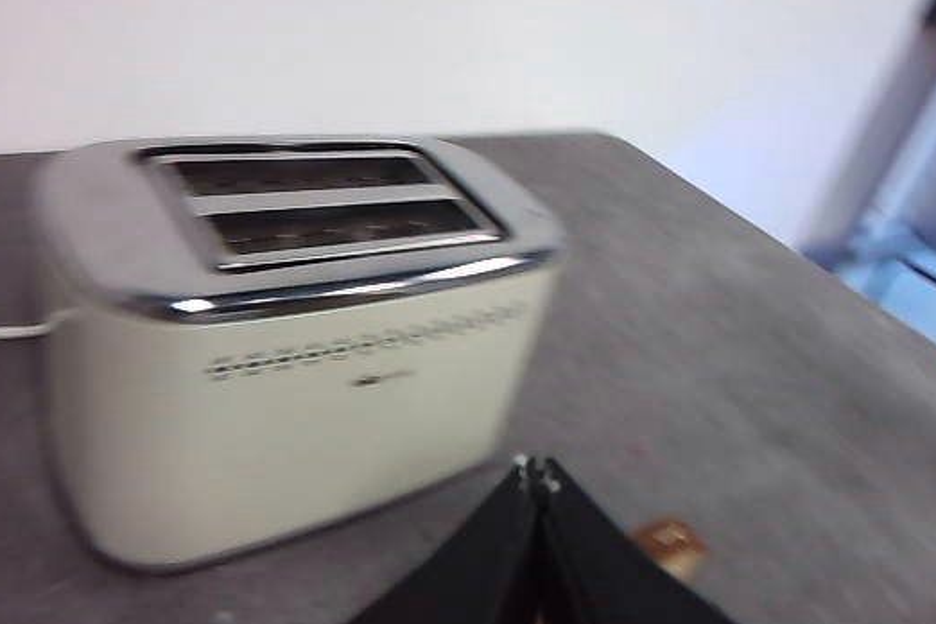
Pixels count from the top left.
Query: From the wrist camera, does the toaster at (294, 320) show up left or right of the gripper?
A: right
B: left
Result: B
Query: How far is the toaster at (294, 320) from where the picture was taken?
A: 563 millimetres
B: 220 millimetres
C: 352 millimetres
Result: C
